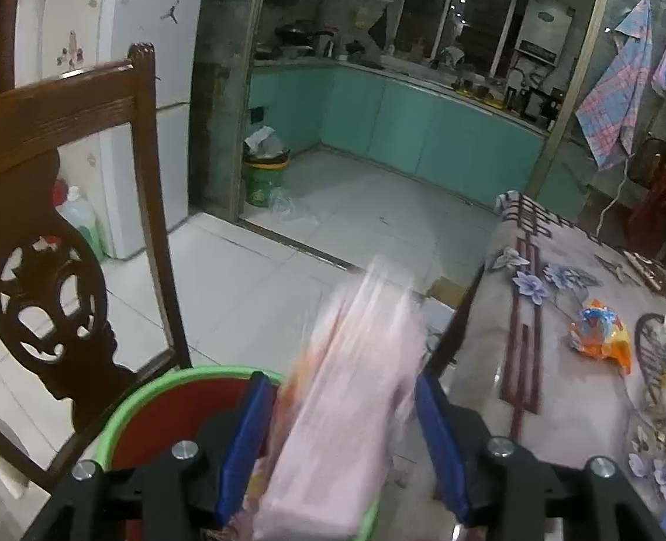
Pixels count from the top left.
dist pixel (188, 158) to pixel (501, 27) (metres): 2.63
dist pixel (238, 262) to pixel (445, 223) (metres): 1.34
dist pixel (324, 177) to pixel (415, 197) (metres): 0.64
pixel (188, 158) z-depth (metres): 1.71
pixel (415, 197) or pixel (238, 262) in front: pixel (238, 262)
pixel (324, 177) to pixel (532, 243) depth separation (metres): 1.87
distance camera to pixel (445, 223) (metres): 2.21
